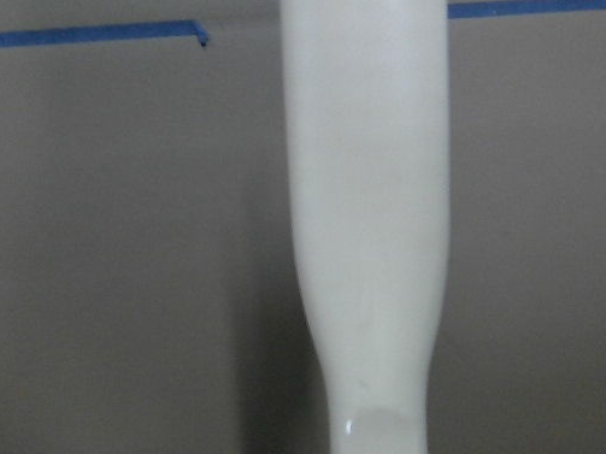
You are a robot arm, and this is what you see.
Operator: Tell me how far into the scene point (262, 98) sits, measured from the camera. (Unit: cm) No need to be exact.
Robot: Roughly 38 cm
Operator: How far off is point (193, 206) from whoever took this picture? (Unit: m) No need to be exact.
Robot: Roughly 0.39 m
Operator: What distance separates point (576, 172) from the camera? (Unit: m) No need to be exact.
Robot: Roughly 0.39 m
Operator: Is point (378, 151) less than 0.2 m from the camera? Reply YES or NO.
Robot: YES
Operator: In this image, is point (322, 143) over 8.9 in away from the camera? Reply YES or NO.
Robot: NO
